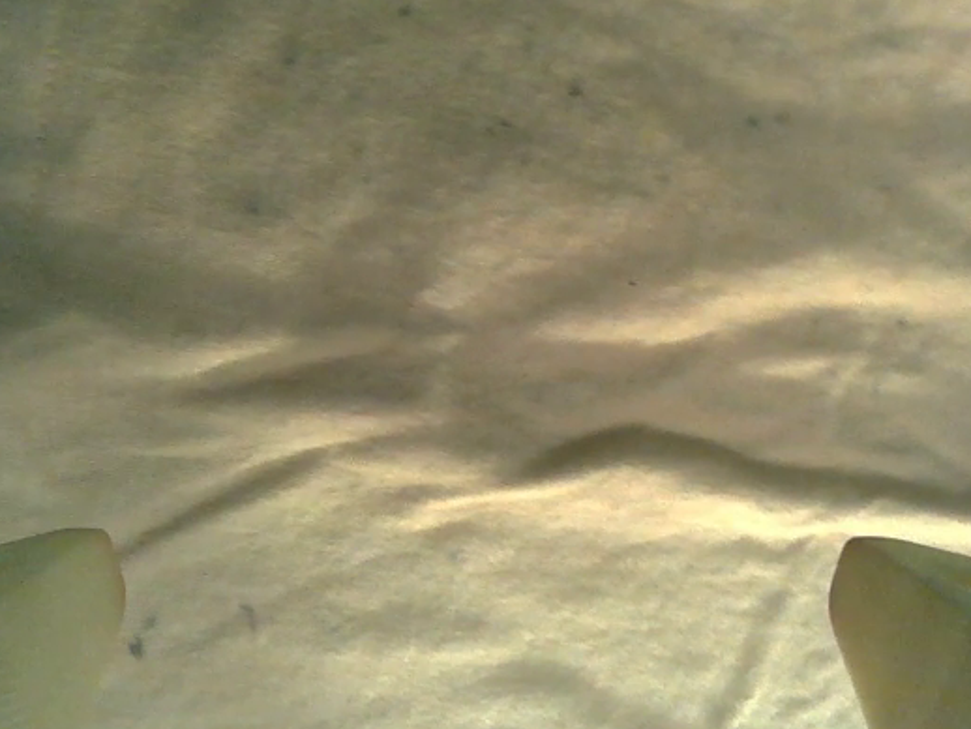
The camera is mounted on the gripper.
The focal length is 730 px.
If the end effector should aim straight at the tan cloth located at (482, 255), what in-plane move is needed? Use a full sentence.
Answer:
For the TCP to aim directly at the tan cloth, the required in-plane correction is 0.1 cm to the right and 1.7 cm up.
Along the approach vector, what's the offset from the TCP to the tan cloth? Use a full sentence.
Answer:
Along the gripper's pointing direction, the tan cloth lies ahead of the fingertips by 6.4 cm.
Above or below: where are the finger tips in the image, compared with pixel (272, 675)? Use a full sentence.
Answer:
The finger tips appear above pixel (272, 675) in the image.
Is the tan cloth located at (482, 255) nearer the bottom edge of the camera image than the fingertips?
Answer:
No.
